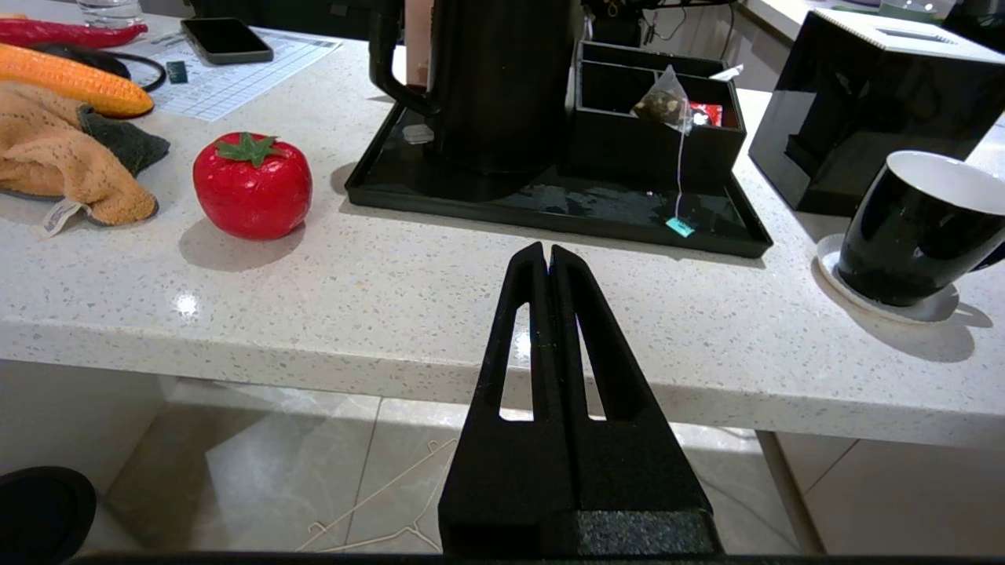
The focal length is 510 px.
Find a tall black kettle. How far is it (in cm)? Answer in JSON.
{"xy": [502, 86], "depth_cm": 43.2}
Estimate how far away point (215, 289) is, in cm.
33.4
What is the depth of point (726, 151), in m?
0.501
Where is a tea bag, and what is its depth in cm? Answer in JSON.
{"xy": [661, 106], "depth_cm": 49.0}
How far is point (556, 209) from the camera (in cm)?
44.5
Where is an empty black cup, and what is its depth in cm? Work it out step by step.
Pixel: (915, 228)
Opposite edges: (896, 306), (958, 162)
Size in pixels = sqrt((958 - 896)^2 + (306 - 162)^2) = 157 px
Real size: about 11.7 cm
Depth = focal length * real size / size in pixels = 510 * 11.7 / 157 = 38.0 cm
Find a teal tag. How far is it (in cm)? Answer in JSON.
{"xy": [681, 228], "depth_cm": 43.3}
